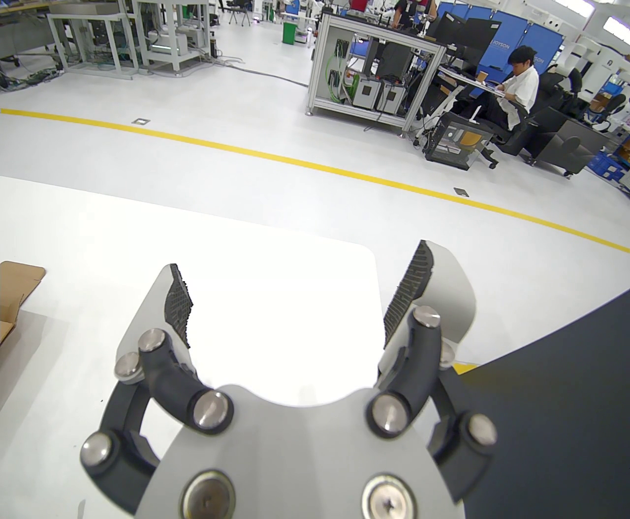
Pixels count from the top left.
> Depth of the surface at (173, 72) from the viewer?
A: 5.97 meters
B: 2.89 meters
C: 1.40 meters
B: 2.89 meters
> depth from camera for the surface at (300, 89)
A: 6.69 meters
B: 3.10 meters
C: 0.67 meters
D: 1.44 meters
B: 3.10 meters
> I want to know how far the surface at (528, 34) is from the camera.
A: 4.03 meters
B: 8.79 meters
A: 4.03 meters
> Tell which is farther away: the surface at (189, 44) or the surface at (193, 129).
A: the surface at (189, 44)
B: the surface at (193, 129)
A: the surface at (189, 44)
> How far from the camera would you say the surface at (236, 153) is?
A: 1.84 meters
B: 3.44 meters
A: 1.84 meters
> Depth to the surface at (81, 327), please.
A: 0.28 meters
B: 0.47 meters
A: 0.28 meters
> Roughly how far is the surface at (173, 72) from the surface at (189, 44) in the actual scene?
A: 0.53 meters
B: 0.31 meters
A: 0.53 meters
